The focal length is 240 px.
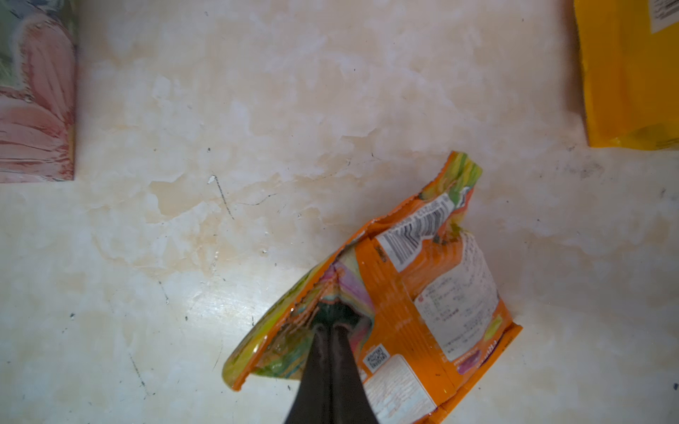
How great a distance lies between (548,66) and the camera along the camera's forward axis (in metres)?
0.173

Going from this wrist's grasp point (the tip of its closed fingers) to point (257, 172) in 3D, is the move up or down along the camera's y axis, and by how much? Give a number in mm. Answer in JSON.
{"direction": "up", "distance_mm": 70}

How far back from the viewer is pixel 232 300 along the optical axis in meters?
0.177

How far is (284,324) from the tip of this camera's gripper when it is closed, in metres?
0.019

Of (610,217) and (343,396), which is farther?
(610,217)

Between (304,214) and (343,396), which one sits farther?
(304,214)

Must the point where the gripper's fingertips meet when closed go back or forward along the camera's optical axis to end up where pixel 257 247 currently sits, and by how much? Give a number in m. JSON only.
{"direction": "forward", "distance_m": 0.083}

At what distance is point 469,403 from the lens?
167 mm

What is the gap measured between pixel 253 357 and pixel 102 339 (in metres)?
0.172

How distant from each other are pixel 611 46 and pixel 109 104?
0.344 meters

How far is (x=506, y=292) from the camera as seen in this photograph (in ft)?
0.555

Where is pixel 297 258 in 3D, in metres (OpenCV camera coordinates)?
(-0.024, 0.040, 0.176)

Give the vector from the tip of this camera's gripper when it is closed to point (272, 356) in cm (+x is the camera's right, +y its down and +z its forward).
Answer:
(-2.3, 1.1, 0.6)

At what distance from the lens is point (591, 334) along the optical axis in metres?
0.166

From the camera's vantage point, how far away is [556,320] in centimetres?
16.7

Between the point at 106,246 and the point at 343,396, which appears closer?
the point at 343,396

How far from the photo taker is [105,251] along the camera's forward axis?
183 millimetres

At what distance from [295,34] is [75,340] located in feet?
0.907

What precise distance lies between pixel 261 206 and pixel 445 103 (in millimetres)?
154

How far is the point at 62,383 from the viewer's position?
18.1cm

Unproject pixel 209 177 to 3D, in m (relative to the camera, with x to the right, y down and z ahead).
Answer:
(-0.091, -0.017, 0.181)

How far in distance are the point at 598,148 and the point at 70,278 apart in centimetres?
40.2

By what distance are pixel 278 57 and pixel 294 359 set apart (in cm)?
18.7

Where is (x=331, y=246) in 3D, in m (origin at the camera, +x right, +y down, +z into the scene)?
(0.001, 0.031, 0.175)

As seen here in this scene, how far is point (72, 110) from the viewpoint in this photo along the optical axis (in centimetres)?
18.2
